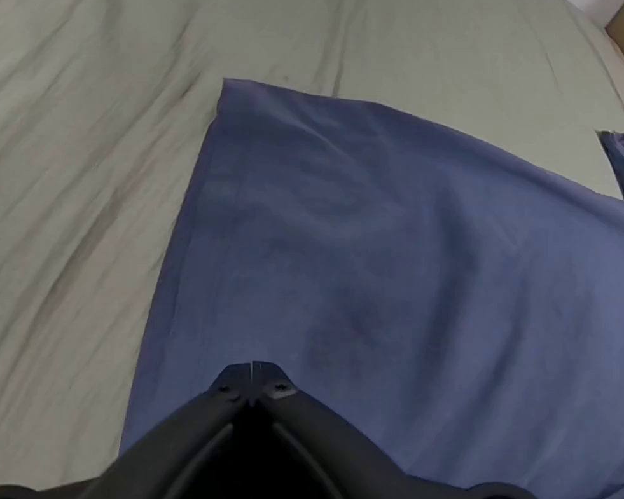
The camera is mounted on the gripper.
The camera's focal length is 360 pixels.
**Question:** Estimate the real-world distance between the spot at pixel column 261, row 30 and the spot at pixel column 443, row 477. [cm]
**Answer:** Roughly 32.5 centimeters.

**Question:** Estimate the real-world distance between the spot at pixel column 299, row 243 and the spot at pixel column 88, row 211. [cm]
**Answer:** Roughly 11.2 centimeters.

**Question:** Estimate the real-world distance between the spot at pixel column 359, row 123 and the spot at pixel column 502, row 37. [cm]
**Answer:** Roughly 32.5 centimeters.

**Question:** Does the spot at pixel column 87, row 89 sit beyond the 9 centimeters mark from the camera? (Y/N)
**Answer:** Y

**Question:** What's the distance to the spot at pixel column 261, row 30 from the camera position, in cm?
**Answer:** 24.9 centimeters or so.

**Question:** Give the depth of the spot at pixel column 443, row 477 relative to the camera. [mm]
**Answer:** Roughly 164 millimeters.

